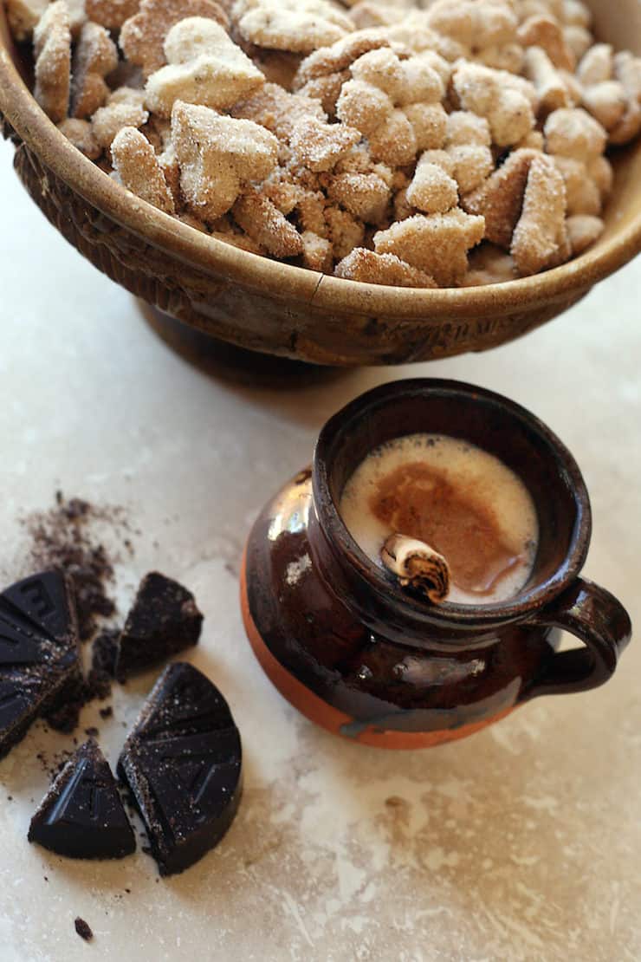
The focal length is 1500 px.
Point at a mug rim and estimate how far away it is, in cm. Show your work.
Location: (378, 575)
Opposite edges: (318, 436), (570, 582)
Apparent span = √((570 − 318)² + (582 − 436)²) = 291 px
True span ≈ 8.0 cm
Depth = focal length × true span / apparent span = 1500 × 8.0 / 291 = 41.2 cm
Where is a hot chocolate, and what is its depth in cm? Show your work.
Location: (446, 510)
Opposite edges: (359, 464), (533, 559)
Apparent span = √((533 − 359)² + (559 − 464)²) = 198 px
True span ≈ 5.8 cm
Depth = focal length × true span / apparent span = 1500 × 5.8 / 198 = 43.9 cm
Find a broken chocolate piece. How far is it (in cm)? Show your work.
Location: (184, 768)
Opposite edges: (182, 869), (184, 664)
Apparent span = √((184 − 182)² + (869 − 664)²) = 205 px
True span ≈ 5.9 cm
Depth = focal length × true span / apparent span = 1500 × 5.9 / 205 = 43.2 cm
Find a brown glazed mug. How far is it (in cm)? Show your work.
Location: (400, 633)
Opposite edges: (244, 621), (585, 552)
Apparent span = √((585 − 244)² + (621 − 552)²) = 348 px
True span ≈ 9.9 cm
Depth = focal length × true span / apparent span = 1500 × 9.9 / 348 = 42.7 cm
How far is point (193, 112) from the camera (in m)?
0.435
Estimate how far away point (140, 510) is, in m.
0.499
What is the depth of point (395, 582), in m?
0.400
